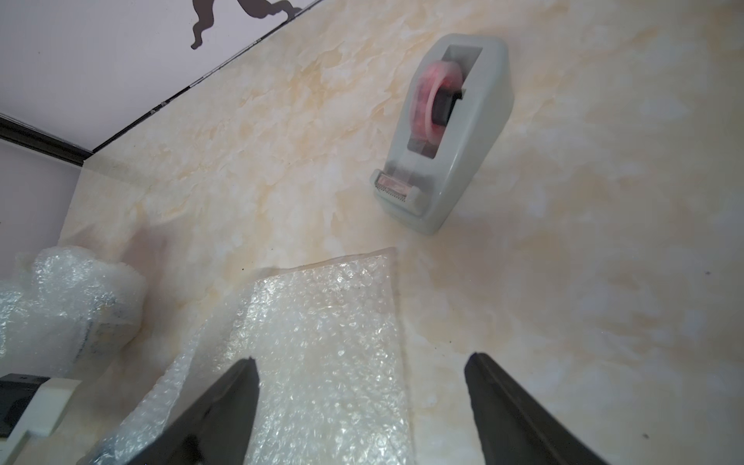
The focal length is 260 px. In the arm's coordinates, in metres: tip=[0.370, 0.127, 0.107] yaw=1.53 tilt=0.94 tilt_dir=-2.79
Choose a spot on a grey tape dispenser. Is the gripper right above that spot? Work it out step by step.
Grey tape dispenser: at (447, 133)
Spot straight below the gripper: (432, 358)
Gap right in the image ≈ 0.033 m
Gap up in the image ≈ 0.126 m
Image right, in the arm's axes = (cos(yaw), sin(yaw)) = (cos(1.53), sin(1.53)) = (0.041, 0.999)
Image up, in the arm's axes = (-sin(yaw), cos(yaw)) = (-0.999, 0.041)
Move = gap right · image right + gap up · image up = 0.033 · (0.041, 0.999) + 0.126 · (-0.999, 0.041) = (-0.125, 0.038) m
Target = tip + move = (0.370, 0.127) + (-0.125, 0.038) = (0.245, 0.165) m
Length of the move = √((-0.125)² + 0.038²) = 0.131 m
Lined up (within 0.02 m)? 0.131 ≥ 0.02, so no
